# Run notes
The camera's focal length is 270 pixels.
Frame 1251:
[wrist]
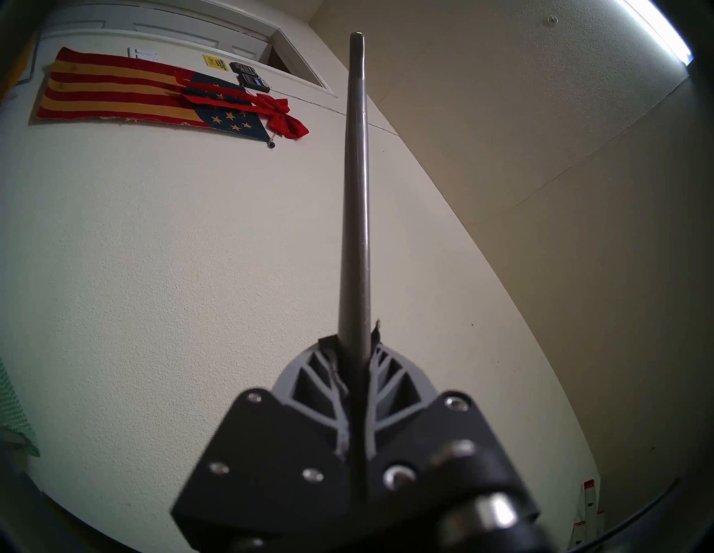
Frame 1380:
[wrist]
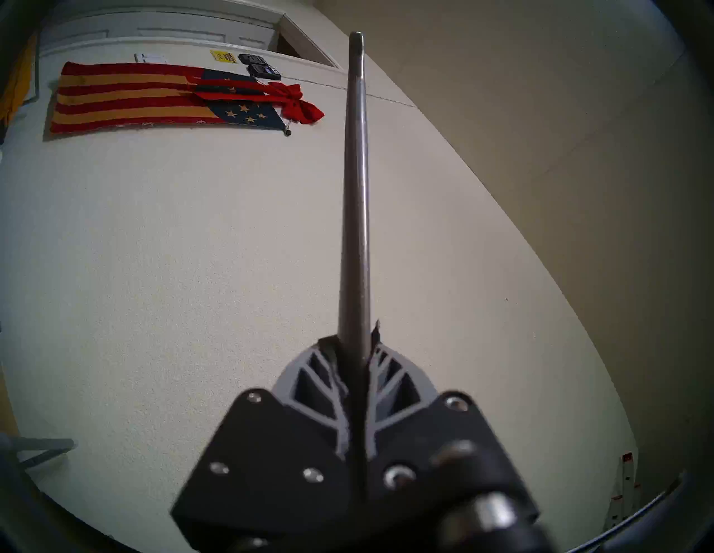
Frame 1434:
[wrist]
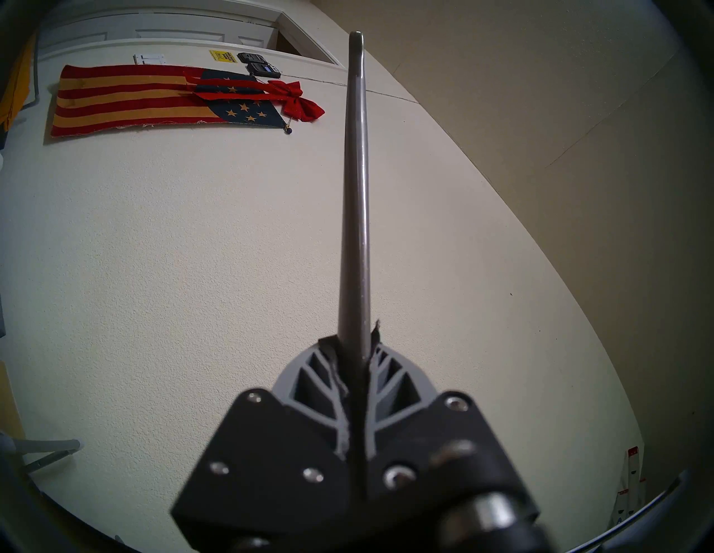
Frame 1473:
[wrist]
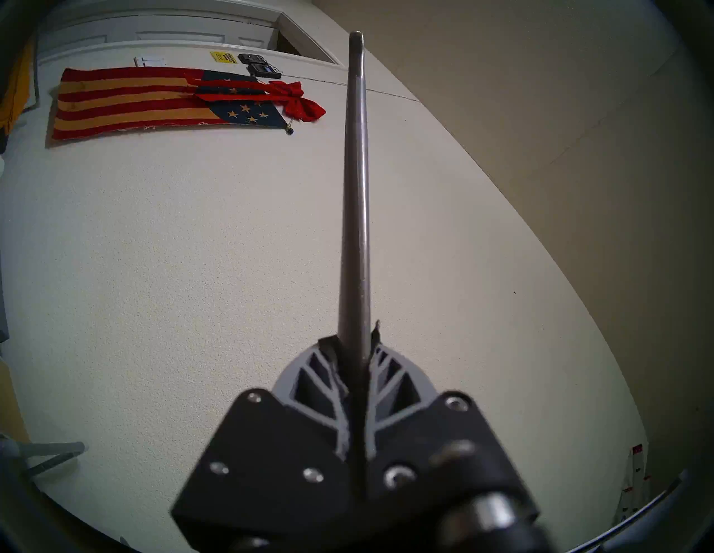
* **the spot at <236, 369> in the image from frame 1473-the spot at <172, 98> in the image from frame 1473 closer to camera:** the spot at <236, 369> in the image from frame 1473
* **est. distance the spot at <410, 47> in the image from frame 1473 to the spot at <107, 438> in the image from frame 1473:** 101.5 in
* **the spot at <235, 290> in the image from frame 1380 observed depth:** 22.1 in
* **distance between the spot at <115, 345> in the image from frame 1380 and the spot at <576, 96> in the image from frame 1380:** 85.8 in
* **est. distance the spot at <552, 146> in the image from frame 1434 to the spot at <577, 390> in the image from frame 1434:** 53.1 in
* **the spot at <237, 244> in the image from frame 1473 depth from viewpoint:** 24.4 in
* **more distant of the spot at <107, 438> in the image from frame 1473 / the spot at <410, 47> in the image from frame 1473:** the spot at <410, 47> in the image from frame 1473
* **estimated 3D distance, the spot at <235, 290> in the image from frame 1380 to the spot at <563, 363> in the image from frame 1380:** 58.3 in
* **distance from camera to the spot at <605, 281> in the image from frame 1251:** 54.7 in
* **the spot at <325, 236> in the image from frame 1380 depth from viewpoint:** 30.7 in
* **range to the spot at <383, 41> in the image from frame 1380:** 77.3 in
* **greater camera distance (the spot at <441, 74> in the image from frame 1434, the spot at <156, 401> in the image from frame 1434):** the spot at <441, 74> in the image from frame 1434
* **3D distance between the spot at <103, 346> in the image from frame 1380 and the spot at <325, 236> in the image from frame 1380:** 22.4 in
